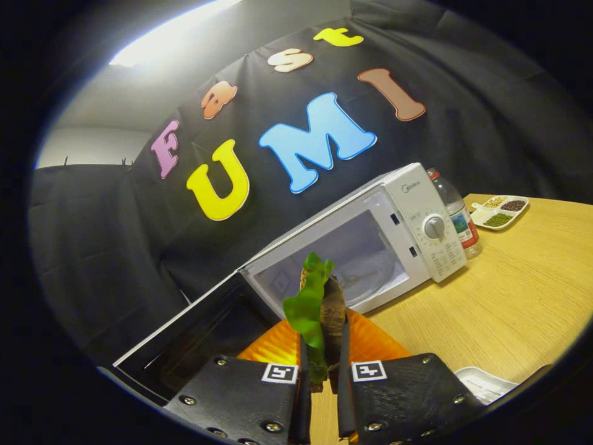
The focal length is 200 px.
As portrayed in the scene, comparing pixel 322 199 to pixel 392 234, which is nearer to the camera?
pixel 392 234

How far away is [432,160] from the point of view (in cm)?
54.7

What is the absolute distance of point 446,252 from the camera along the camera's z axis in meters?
0.274

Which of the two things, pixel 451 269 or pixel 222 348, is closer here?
pixel 222 348

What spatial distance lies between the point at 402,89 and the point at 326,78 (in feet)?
0.968

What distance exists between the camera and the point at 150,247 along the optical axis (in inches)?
34.63

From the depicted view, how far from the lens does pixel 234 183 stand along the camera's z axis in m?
0.750

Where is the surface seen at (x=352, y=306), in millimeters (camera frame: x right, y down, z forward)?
(107, 192, 360)

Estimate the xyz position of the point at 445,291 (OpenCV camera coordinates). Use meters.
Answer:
(0.257, 0.139, 0.266)

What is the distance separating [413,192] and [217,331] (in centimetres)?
38.6

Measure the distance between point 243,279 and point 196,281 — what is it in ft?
2.180

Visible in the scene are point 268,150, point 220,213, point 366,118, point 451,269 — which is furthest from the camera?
point 220,213

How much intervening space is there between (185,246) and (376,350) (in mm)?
971

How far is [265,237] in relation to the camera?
0.754 metres

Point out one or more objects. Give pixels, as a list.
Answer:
- glass turntable [371, 275]
- white tray [482, 383]
- food [319, 309]
- light wooden table [516, 296]
- white microwave [356, 241]
- water bottle [458, 212]

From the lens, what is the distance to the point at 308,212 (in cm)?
69.4

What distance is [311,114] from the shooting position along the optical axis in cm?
63.0

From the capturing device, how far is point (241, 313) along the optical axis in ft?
1.031
